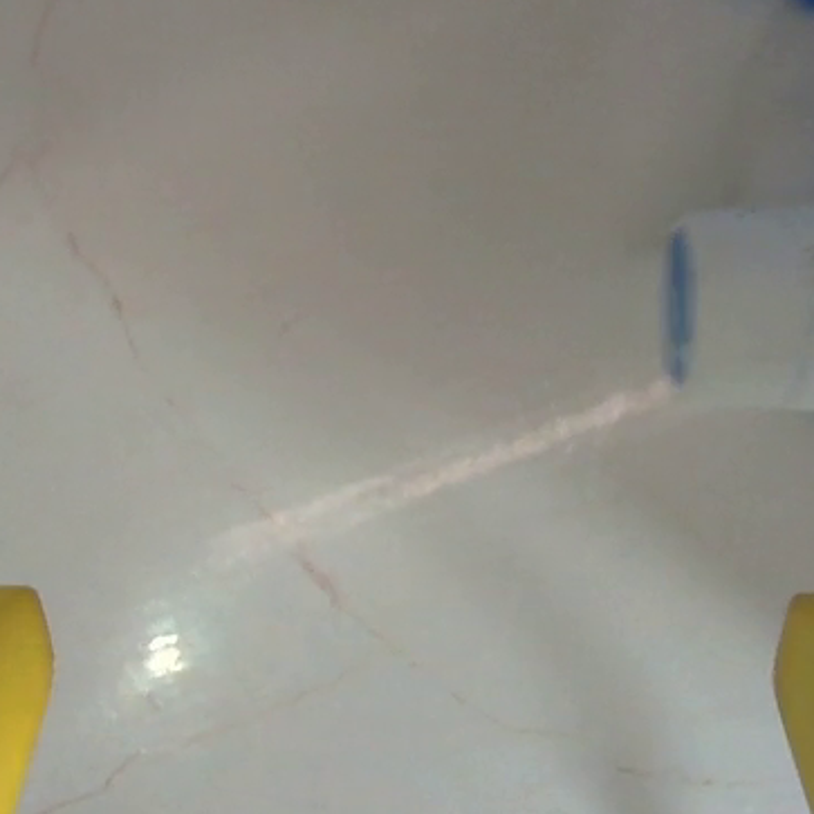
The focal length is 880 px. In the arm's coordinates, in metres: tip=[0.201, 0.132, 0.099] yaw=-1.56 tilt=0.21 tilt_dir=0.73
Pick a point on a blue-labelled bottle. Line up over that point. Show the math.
Blue-labelled bottle: at (801, 308)
Where the gripper would land: (477, 353)
Error right in the image ≈ 0.056 m
Error up in the image ≈ 0.017 m
Image right, in the arm's axes = (cos(yaw), sin(yaw)) = (cos(-1.56), sin(-1.56)) = (0.011, -1.000)
Image up, in the arm's axes = (-sin(yaw), cos(yaw)) = (1.000, 0.011)
Move = error right × image right + error up × image up = 0.056 × (0.011, -1.000) + 0.017 × (1.000, 0.011) = (0.018, -0.056) m
Goal = tip + move = (0.201, 0.132) + (0.018, -0.056) = (0.219, 0.076) m
Distance to move = √(0.018² + (-0.056)²) = 0.059 m
Already lined up (within 0.02 m)? 0.059 ≥ 0.02, so no
